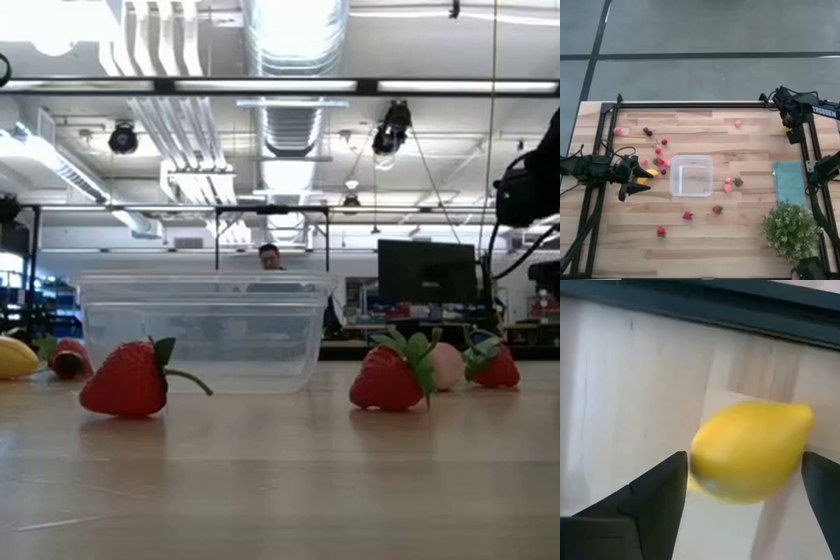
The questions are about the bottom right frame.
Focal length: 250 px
- how far ahead of the gripper tips is the black frame rail located at (714, 312) along its axis
I need it in millimetres.
= 26
- Side of the black frame rail located at (714, 312) with respect to the end effector: left or right?
= left
- Please tell me how far I should go up or down in the gripper frame to center on the black frame rail located at (714, 312). I need it in millimetres.
= up: 61
